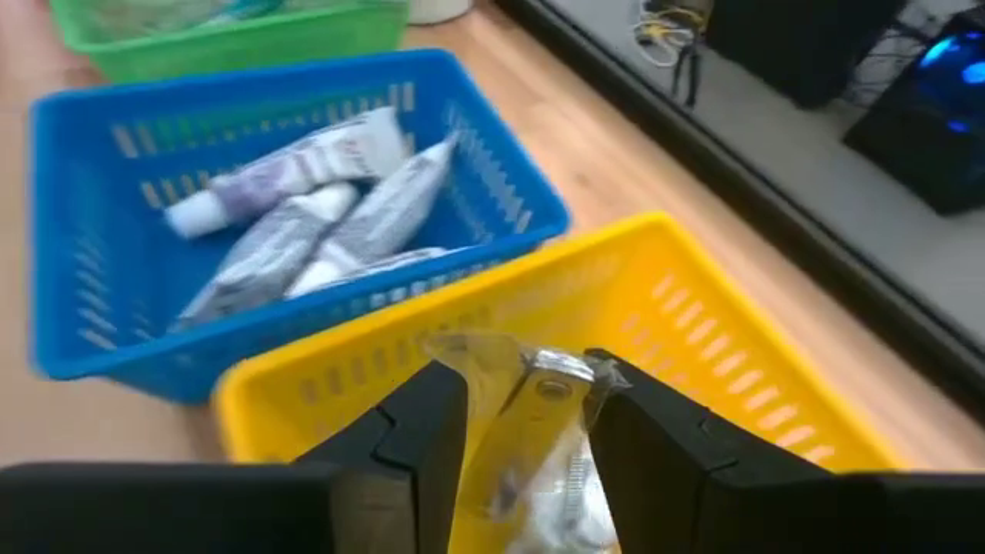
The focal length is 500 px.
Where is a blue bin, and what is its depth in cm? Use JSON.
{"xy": [508, 183], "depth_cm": 19.6}
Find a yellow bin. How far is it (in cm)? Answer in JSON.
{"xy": [739, 333], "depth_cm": 16.3}
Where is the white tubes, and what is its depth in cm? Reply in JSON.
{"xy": [308, 208], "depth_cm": 19.7}
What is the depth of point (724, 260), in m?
0.251
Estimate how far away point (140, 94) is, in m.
0.172
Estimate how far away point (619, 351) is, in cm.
20.1
